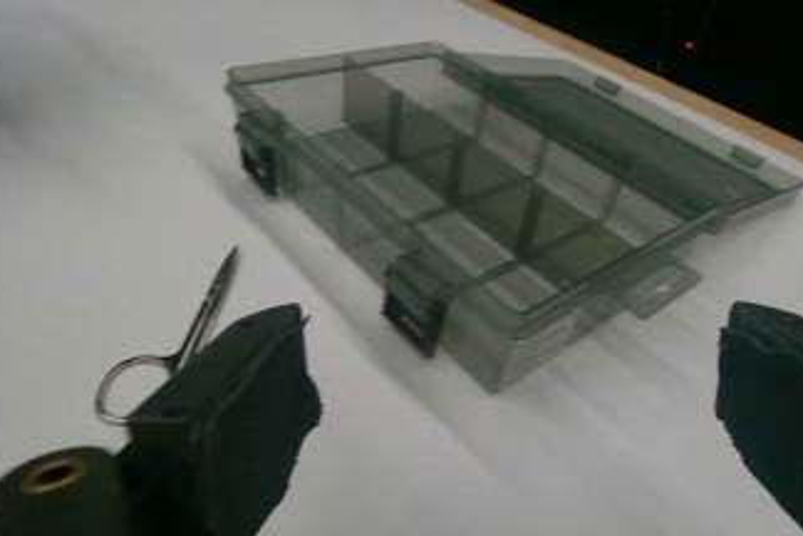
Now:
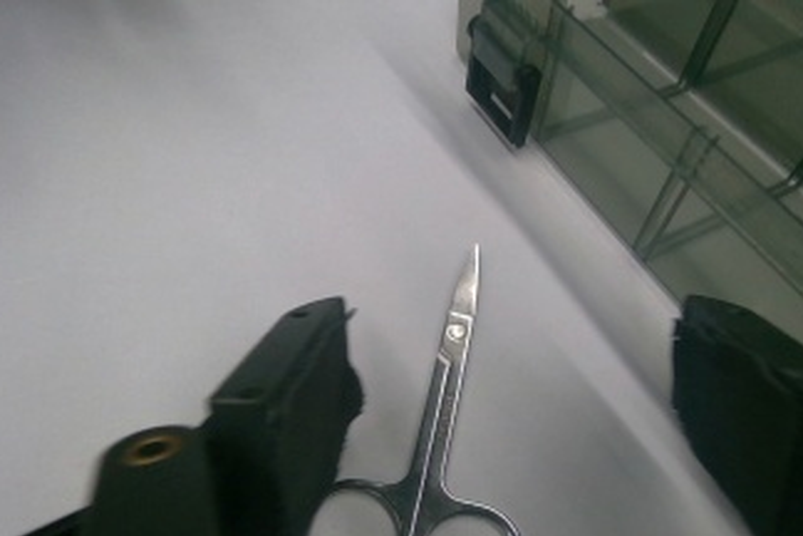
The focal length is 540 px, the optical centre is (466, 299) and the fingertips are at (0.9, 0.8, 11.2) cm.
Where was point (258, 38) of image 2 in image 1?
[101, 142]
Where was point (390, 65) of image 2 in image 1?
[193, 157]
